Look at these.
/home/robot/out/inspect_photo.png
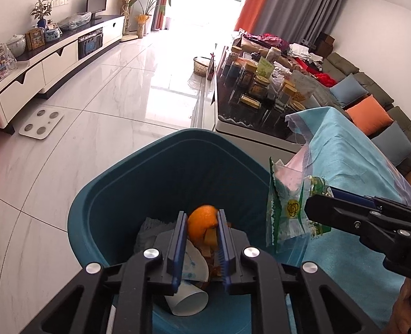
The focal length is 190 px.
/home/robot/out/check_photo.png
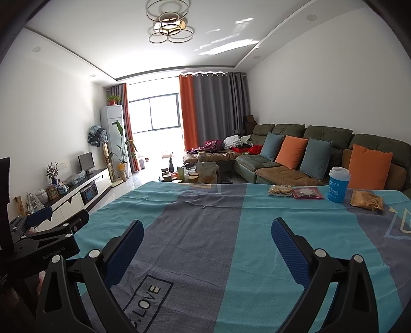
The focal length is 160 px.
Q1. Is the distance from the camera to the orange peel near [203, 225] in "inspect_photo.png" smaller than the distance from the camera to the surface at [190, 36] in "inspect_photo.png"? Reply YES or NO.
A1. YES

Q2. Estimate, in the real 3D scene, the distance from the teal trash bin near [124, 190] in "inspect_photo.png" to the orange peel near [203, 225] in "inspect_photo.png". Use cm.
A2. roughly 9.3 cm

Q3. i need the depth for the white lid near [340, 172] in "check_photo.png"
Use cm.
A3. 25.4 cm, roughly.

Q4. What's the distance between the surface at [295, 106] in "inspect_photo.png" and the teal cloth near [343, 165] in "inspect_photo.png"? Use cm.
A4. About 72.0 cm apart.

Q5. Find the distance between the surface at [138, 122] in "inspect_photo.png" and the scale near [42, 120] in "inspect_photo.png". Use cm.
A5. I get 70.6 cm.

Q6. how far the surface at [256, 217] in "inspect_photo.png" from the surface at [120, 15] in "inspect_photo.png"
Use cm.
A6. ~277.7 cm

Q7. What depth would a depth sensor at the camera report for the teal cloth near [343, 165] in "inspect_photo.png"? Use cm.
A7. Approximately 17.4 cm.

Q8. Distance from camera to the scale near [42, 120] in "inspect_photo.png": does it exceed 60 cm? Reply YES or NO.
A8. YES

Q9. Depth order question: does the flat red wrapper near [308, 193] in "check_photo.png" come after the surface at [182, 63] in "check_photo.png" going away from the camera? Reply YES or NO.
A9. NO

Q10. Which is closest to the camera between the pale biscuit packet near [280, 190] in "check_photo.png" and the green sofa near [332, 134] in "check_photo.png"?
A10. That's the pale biscuit packet.

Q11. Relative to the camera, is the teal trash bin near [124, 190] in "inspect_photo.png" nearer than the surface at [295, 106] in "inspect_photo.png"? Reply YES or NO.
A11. YES

